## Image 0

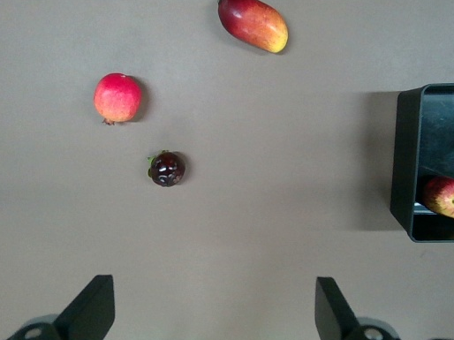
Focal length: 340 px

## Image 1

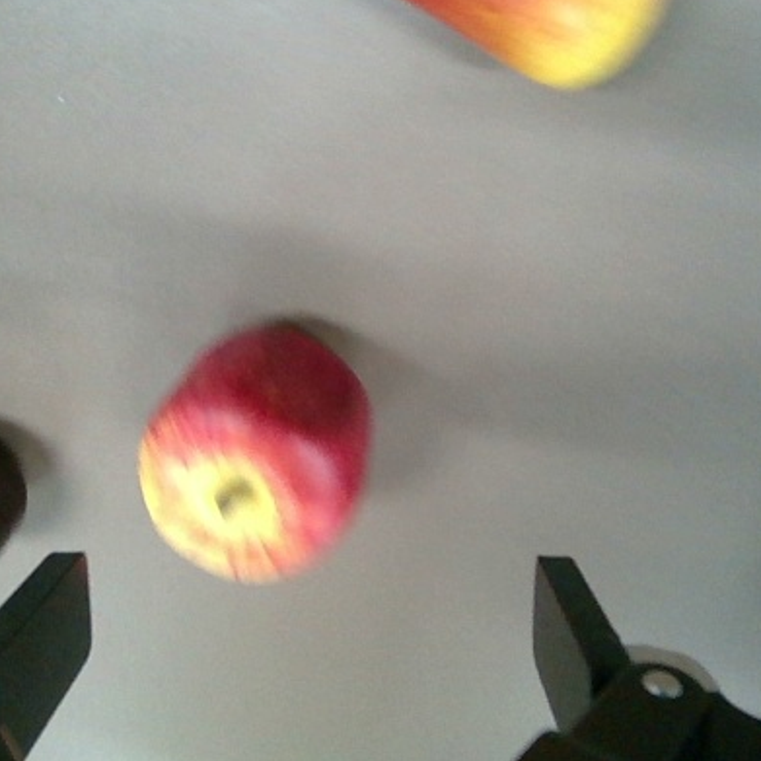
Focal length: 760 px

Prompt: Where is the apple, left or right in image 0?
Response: right

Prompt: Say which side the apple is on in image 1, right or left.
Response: left

